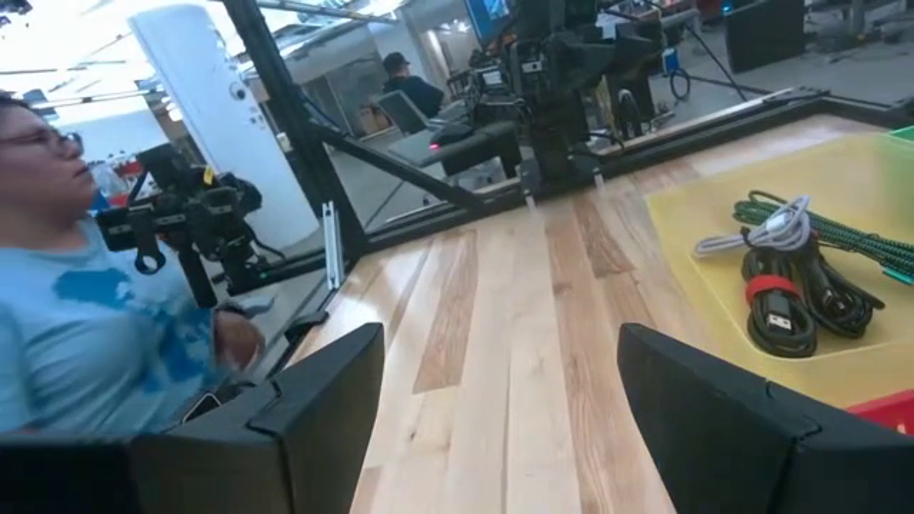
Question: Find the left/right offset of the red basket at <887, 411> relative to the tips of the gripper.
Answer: right 18.0 centimetres

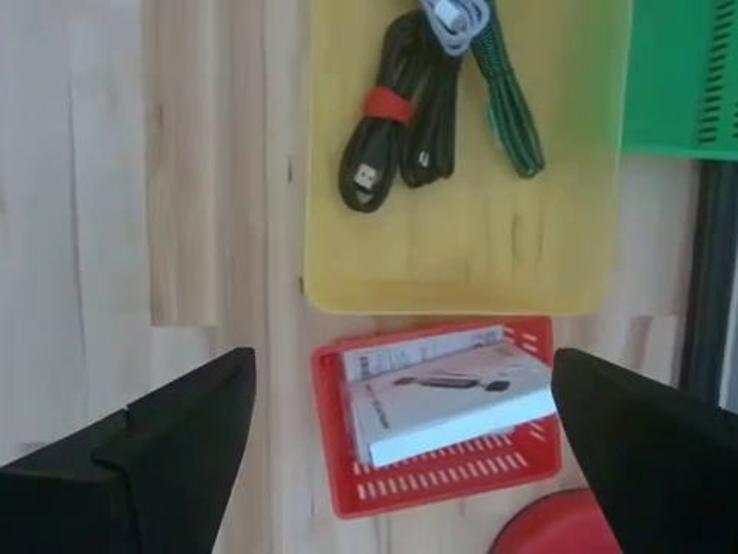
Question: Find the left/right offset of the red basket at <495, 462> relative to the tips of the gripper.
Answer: right 8.4 centimetres

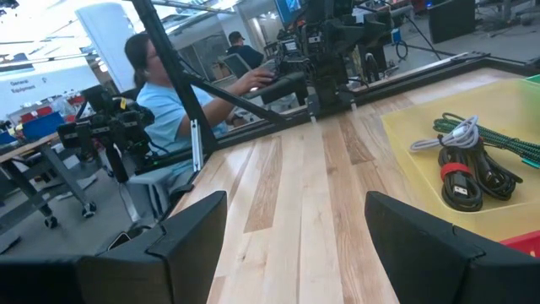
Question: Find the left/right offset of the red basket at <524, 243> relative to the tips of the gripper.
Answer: right 16.4 centimetres

